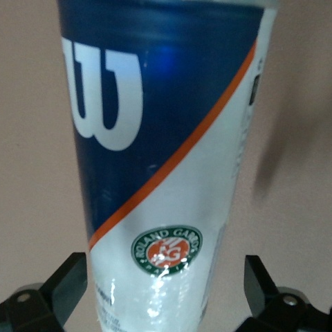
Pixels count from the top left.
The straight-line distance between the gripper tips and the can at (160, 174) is 9.9 centimetres.
